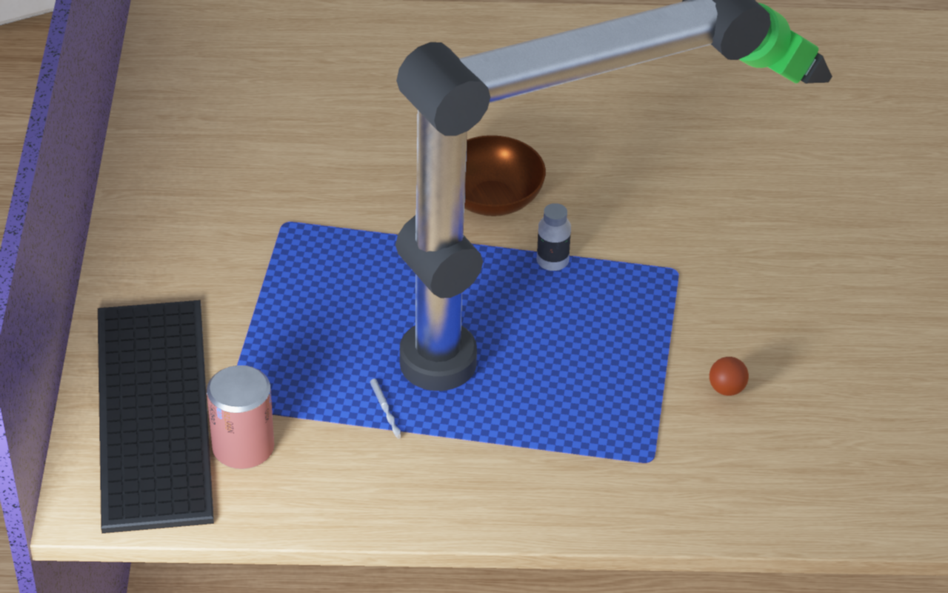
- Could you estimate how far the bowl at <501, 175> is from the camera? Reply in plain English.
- Estimated at 3.06 m.
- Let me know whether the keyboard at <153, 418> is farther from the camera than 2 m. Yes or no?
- Yes
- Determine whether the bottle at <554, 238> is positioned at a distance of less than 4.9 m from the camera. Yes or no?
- Yes
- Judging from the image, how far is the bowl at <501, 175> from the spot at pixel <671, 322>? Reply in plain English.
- It's about 0.34 m.
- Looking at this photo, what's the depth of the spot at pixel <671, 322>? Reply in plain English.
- 2.87 m, roughly.
